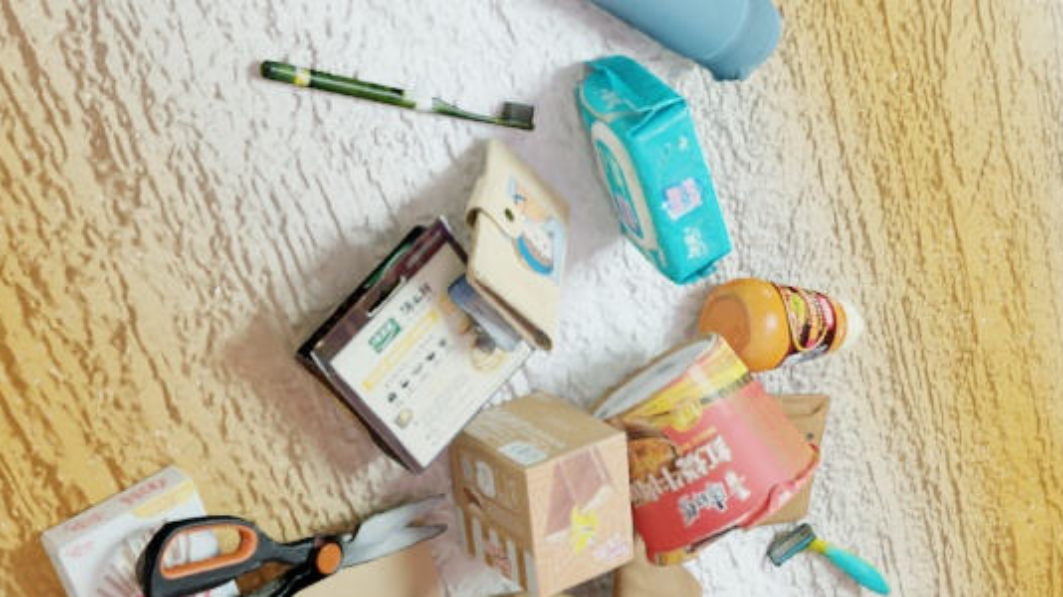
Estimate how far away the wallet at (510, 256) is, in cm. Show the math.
Opposite edges: (487, 141), (549, 349)
Real size parallel to the image plane ~ 13.1 cm
Apparent size = sqrt((549 - 487)**2 + (349 - 141)**2) = 217 px
Focal length ~ 1830 px
Depth = focal length * real size / apparent size = 1830 * 13.1 / 217 = 110.5 cm
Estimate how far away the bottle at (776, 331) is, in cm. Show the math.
Opposite edges: (698, 313), (847, 343)
Real size parallel to the image plane ~ 10.8 cm
Apparent size = sqrt((847 - 698)**2 + (343 - 313)**2) = 152 px
Depth = focal length * real size / apparent size = 1830 * 10.8 / 152 = 130.0 cm
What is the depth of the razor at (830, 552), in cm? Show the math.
Opposite edges: (766, 550), (889, 584)
Real size parallel to the image plane ~ 10.1 cm
Apparent size = sqrt((889 - 766)**2 + (584 - 550)**2) = 128 px
Depth = focal length * real size / apparent size = 1830 * 10.1 / 128 = 144.4 cm
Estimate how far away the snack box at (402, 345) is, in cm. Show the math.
Opposite edges: (463, 248), (328, 390)
Real size parallel to the image plane ~ 11.7 cm
Apparent size = sqrt((463 - 328)**2 + (390 - 248)**2) = 196 px
Depth = focal length * real size / apparent size = 1830 * 11.7 / 196 = 109.2 cm
